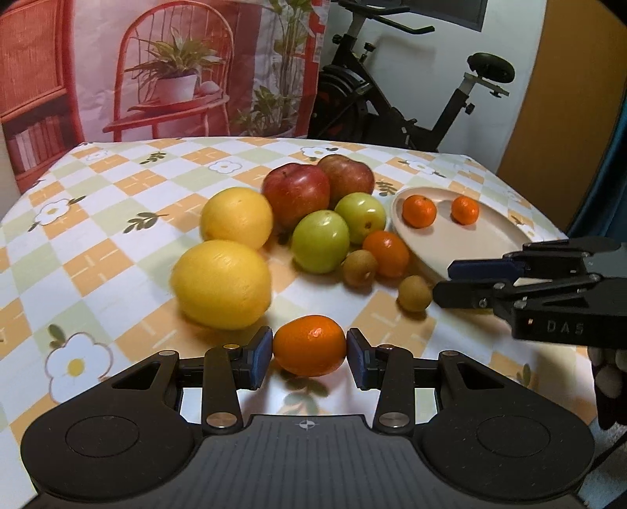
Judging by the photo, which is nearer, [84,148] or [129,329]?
[129,329]

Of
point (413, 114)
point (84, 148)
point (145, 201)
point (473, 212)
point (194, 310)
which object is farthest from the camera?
point (413, 114)

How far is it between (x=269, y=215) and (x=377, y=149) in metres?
0.367

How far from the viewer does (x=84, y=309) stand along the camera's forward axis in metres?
0.173

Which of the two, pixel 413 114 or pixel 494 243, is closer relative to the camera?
pixel 494 243

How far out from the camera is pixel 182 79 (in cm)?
69.4

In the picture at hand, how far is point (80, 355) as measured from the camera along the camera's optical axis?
0.146 meters

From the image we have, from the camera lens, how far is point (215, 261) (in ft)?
0.527

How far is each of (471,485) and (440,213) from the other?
34.5 cm

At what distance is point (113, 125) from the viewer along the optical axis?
0.608 meters

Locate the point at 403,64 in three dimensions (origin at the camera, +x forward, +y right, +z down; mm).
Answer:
(1212, 497, -1047)

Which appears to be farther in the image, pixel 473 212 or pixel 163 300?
pixel 473 212

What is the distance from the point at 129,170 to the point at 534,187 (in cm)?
102.8

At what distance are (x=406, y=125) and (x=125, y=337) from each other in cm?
116.6

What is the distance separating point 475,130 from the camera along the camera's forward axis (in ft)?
3.871

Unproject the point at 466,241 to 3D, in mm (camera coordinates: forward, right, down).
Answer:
(301, 181, -26)

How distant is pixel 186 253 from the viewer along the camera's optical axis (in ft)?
0.544

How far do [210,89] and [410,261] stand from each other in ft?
2.949

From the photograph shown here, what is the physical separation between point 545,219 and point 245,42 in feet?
3.346

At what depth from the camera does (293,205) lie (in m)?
0.238

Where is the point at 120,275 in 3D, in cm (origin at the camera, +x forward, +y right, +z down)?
(20.5, -15.3, 0.9)

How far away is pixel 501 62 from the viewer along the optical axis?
701 mm

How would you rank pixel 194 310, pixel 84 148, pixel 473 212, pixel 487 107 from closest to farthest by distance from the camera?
pixel 194 310 < pixel 473 212 < pixel 84 148 < pixel 487 107
